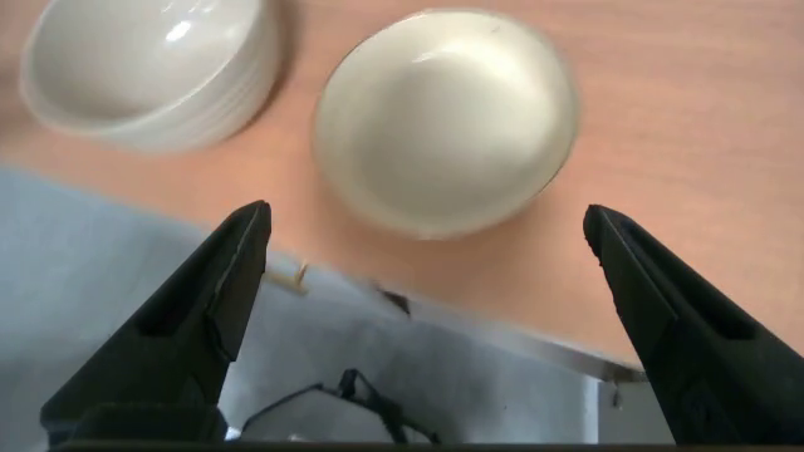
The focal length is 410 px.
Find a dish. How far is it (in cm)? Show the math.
Pixel: (447, 119)
Edges: (355, 212), (536, 31)
Apparent span = sqrt((536 - 355)^2 + (212 - 31)^2) = 256 px
True span ≈ 14.9 cm
Distance from the camera = focal length * true span / apparent span = 410 * 14.9 / 256 = 23.9 cm
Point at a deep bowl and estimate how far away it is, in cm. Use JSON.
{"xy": [143, 63], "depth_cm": 26.8}
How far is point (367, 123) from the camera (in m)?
0.258
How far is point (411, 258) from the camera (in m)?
0.228
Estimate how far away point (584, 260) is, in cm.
21.3
